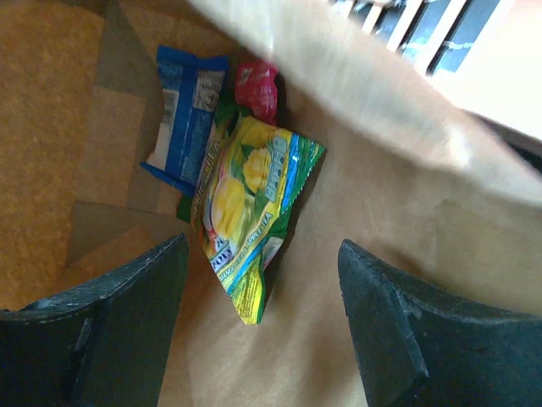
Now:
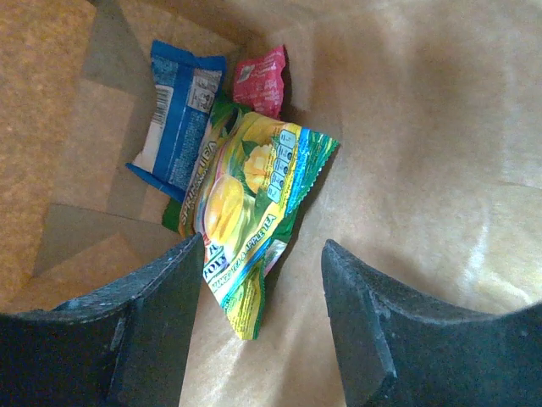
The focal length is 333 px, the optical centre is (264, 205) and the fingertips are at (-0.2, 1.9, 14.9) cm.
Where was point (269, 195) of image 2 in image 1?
[266, 195]
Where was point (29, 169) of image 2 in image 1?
[54, 173]
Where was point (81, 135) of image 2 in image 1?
[99, 139]
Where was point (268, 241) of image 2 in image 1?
[266, 237]
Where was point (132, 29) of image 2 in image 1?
[138, 35]
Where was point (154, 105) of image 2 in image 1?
[163, 108]
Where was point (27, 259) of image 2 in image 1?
[59, 253]
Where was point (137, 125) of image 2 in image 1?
[149, 126]
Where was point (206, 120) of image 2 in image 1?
[211, 120]
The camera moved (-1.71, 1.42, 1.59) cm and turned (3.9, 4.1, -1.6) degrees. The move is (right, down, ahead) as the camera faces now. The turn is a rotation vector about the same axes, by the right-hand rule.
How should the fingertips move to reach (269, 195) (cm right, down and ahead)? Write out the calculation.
Same point in image 1: (266, 195)
Lens distortion: small
Corrected for the turn = (266, 195) rotated by (-3.9, -4.1, 1.6) degrees = (242, 217)
Parallax in x = 242 - 269 = -27 px
Pixels from centre = 242 - 264 = -22 px
Depth = (focal length * move right - pixels from centre * move ahead) / parallax = (333 * (-1.71) - (-22) * 1.59) / (-27) = (-569.43 - (-34.98)) / (-27) = -534.45 / (-27) = 19.8 cm
Right of the camera = (x - centre x) * depth / focal length = (269 - 264) * 19.8 / 333 = 0.3 cm
Down from the camera = (y - centre y) * depth / focal length = (195 - 205) * 19.8 / 333 = -0.6 cm
Offset = (right, down, depth) - fingertips = (0.3, -0.6, 19.8) - (-0.2, 1.9, 14.9) = (0.5, -2.5, 4.9) cm
Would closing now pinch that exact spot? no
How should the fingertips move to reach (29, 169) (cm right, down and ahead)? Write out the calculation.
Same point in image 1: (54, 173)
Lens distortion: small
Corrected for the turn = (54, 173) rotated by (-3.9, -4.1, 1.6) degrees = (21, 188)
Parallax in y = 188 - 169 = 19 px
Pixels from centre = 188 - 205 = -17 px
Depth = (focal length * move down - pixels from centre * move ahead) / parallax = (333 * 1.42 - (-17) * 1.59) / 19 = (472.86 - (-27.03)) / 19 = 499.89 / 19 = 26.3 cm
Right of the camera: about -18.9 cm
Down from the camera: about -2.9 cm
Offset = (right, down, depth) - fingertips = (-18.9, -2.9, 26.3) - (-0.2, 1.9, 14.9) = (-18.7, -4.8, 11.4) cm
Would closing now pinch that exact spot? no
